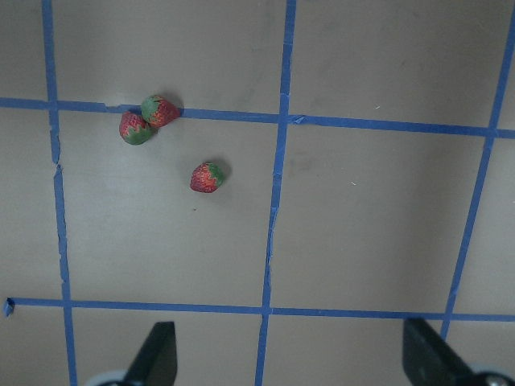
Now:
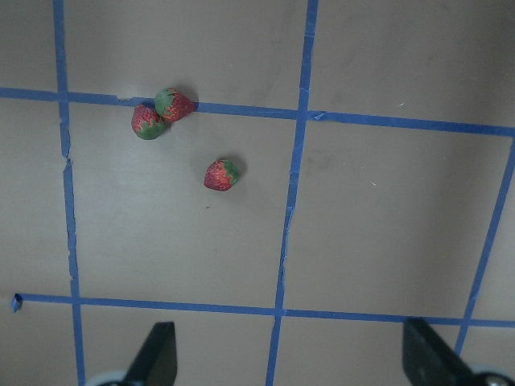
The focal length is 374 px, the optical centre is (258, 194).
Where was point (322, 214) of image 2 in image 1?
[305, 214]
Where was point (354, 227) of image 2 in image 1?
[336, 226]
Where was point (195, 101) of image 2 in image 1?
[180, 107]
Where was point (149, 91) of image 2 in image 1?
[136, 98]
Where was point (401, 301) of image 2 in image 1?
[385, 297]
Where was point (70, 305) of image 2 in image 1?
[61, 308]
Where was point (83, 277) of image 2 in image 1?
[74, 280]
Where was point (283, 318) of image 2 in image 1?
[270, 316]
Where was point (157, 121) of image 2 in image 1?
[143, 126]
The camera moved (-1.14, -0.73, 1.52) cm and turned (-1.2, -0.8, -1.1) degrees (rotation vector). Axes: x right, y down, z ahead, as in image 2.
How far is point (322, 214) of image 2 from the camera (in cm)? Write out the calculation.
In image 1: (305, 214)
Lens distortion: small
With the camera's turn undone = (305, 214) rotated by (1.2, 0.8, 1.1) degrees = (310, 207)
Parallax in x = 310 - 322 = -12 px
Pixels from centre = 310 - 258 = 52 px
Depth = (focal length · move right - pixels from centre · move ahead) / parallax = (374 · (-1.14) - 52 · 1.52) / (-12) = (-426.36 - 79.04) / (-12) = -505.4 / (-12) = 42.1 cm
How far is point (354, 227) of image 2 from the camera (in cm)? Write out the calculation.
In image 1: (336, 226)
Lens distortion: small
With the camera's turn undone = (336, 226) rotated by (1.2, 0.8, 1.1) degrees = (341, 220)
Parallax in x = 341 - 354 = -13 px
Pixels from centre = 341 - 258 = 83 px
Depth = (focal length · move right - pixels from centre · move ahead) / parallax = (374 · (-1.14) - 83 · 1.52) / (-13) = (-426.36 - 126.16) / (-13) = -552.52 / (-13) = 42.5 cm
